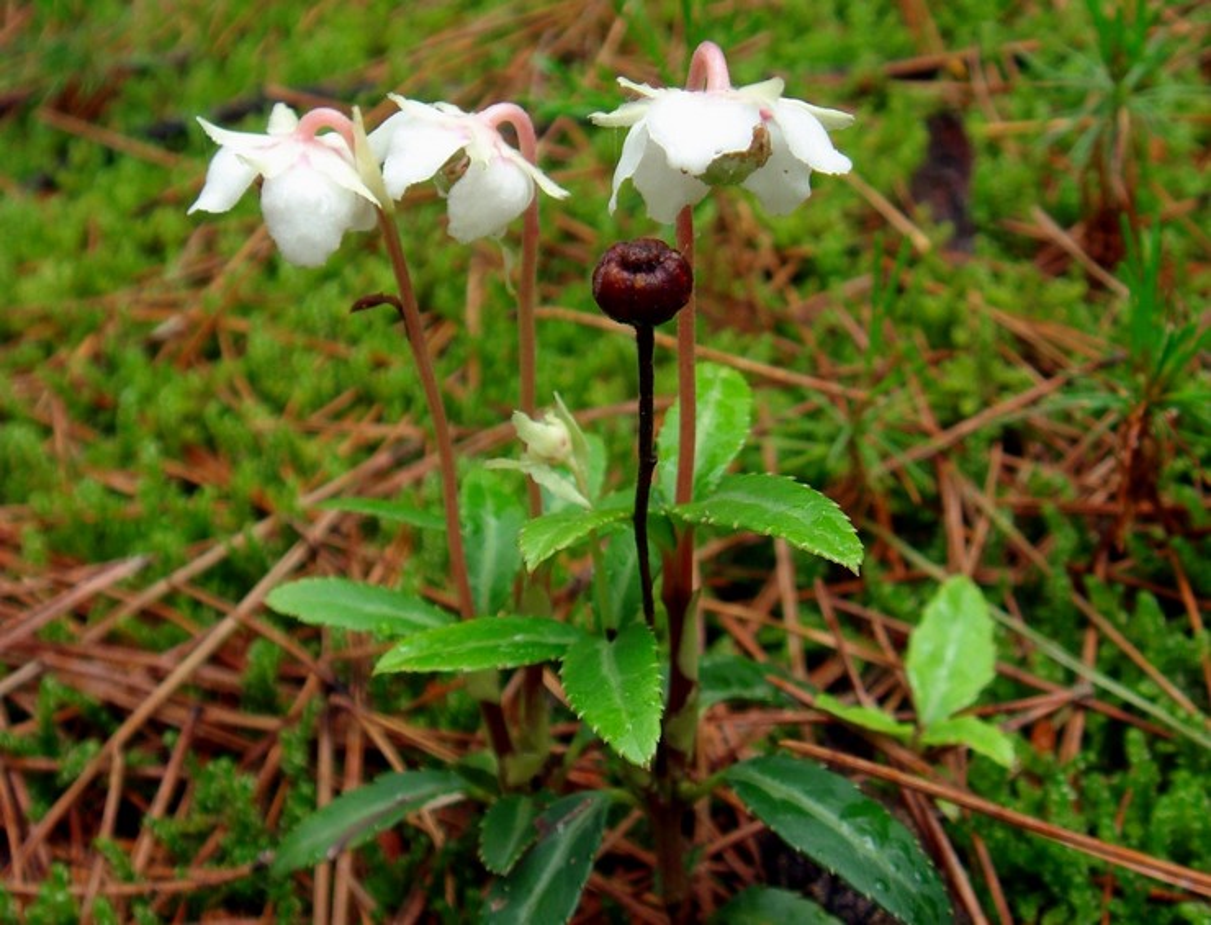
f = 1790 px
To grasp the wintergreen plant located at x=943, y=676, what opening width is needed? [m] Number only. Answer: 0.015
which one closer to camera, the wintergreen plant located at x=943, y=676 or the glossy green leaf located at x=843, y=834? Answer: glossy green leaf
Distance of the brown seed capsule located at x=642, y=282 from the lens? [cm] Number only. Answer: 11.6
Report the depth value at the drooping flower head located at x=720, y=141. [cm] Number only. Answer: 11.6
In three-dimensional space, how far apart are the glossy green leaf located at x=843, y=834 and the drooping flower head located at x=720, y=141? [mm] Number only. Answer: 54
